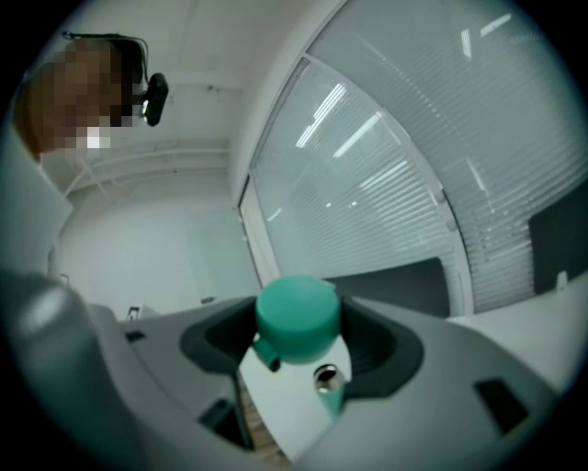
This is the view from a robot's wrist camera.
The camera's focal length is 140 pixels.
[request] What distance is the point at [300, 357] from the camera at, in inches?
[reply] 2.7 inches
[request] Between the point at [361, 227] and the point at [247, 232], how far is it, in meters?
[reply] 2.051 meters
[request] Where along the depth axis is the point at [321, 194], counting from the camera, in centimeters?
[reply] 76.2 centimeters
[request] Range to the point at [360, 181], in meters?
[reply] 0.558 meters
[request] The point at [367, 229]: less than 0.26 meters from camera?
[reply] no
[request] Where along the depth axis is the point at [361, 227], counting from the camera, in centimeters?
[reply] 59.5 centimeters
